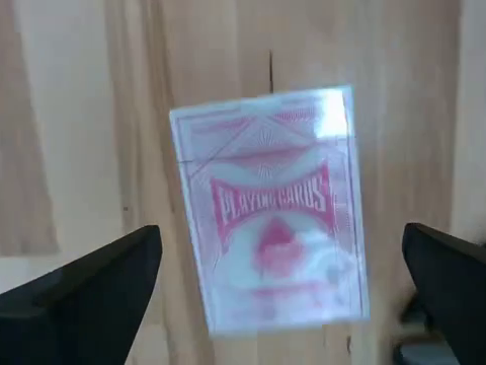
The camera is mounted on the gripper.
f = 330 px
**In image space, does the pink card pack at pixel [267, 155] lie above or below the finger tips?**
above

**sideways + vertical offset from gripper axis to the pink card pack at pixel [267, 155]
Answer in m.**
0.01 left, 0.02 up

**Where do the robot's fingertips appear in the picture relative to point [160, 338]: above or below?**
above

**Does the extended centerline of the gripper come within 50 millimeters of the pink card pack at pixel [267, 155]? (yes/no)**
yes

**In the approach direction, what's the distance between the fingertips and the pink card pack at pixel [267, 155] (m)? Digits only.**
0.02

